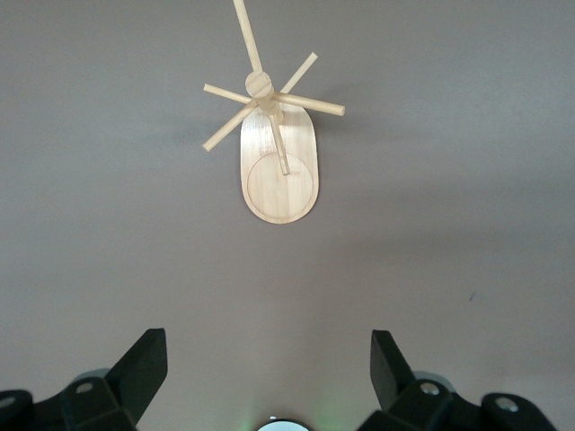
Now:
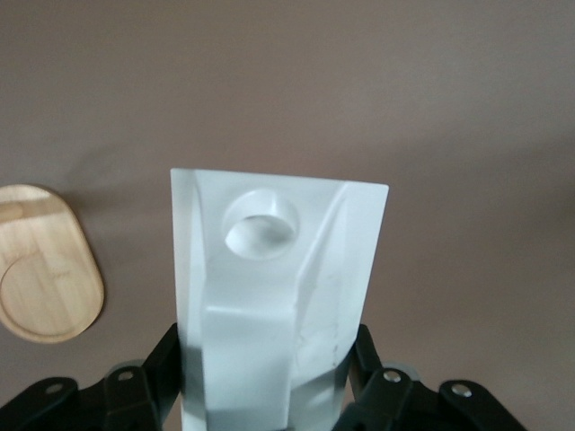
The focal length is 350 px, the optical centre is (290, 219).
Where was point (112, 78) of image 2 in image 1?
[371, 32]
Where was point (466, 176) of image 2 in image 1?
out of view
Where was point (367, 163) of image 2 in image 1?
[547, 140]
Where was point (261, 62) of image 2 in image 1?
[486, 40]
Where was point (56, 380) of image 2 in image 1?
on the gripper
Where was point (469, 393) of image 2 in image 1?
on the gripper
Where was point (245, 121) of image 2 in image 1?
[460, 85]
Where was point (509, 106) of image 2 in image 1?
out of view
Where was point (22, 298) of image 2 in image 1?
[261, 184]
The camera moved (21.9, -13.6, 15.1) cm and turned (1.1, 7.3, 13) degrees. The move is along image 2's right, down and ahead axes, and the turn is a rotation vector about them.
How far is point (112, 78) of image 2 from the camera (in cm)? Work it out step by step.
Match in image 1: (371, 32)
Lens distortion: small
Corrected for the turn = (371, 32) rotated by (-1.1, -7.3, -13) degrees = (283, 35)
Shift in x = 283 − 112 = 171 px
Pixels from centre = 283 − 290 = -7 px
Depth = (focal length × move right − pixels from centre × move ahead) ÷ shift = (350 × 21.9 − (-7) × 15.1) ÷ 171 = (7665 − (-105.7)) ÷ 171 = 7770.7 ÷ 171 = 45.4 cm
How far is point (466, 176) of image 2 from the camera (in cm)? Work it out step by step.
Match in image 1: out of view, so can't triangulate
Depth by eye ≈ 54.0 cm
